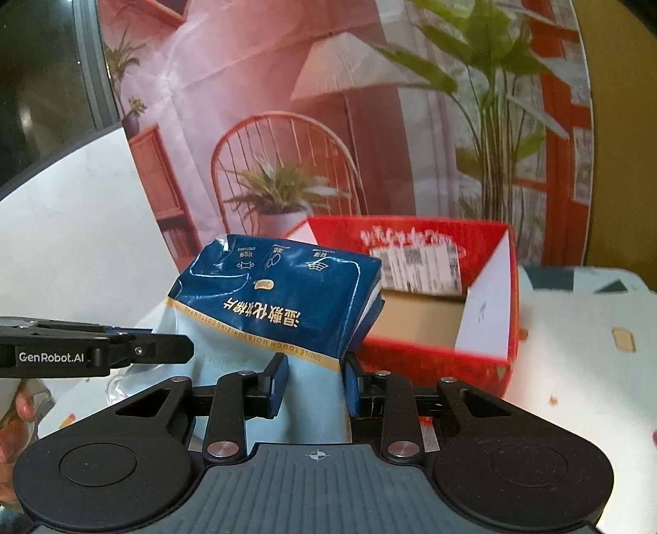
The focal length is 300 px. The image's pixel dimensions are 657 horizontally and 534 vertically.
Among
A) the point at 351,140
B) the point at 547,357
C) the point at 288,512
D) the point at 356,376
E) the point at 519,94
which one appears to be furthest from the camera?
the point at 351,140

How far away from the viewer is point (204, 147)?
0.720 meters

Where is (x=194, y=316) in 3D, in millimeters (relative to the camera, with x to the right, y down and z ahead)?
(-71, 17, 172)

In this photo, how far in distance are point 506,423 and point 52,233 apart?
1.395 m

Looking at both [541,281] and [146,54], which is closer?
[541,281]

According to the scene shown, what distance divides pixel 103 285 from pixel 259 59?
1.053m

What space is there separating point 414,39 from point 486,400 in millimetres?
597

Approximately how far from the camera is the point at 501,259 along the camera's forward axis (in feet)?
0.972

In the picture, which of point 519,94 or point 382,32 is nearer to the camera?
point 519,94

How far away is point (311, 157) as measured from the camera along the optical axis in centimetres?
63.3

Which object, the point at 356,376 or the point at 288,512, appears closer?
the point at 288,512

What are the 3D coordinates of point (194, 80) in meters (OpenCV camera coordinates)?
(-0.303, -0.525, 0.607)

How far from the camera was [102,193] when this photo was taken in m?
0.958

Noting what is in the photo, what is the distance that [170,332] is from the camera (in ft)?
0.608

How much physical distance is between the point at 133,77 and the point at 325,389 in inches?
40.44

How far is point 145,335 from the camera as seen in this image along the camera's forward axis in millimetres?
188

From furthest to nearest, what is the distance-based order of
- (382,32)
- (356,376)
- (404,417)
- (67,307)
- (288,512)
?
(67,307) > (382,32) > (356,376) > (404,417) > (288,512)

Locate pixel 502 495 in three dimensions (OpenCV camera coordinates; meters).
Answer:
(0.033, 0.036, 0.036)

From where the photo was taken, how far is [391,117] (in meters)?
0.514

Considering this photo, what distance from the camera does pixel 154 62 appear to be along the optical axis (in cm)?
60.3

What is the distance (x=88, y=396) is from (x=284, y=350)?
501mm

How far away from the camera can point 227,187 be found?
2.525 ft

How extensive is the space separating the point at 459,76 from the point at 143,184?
0.966 m
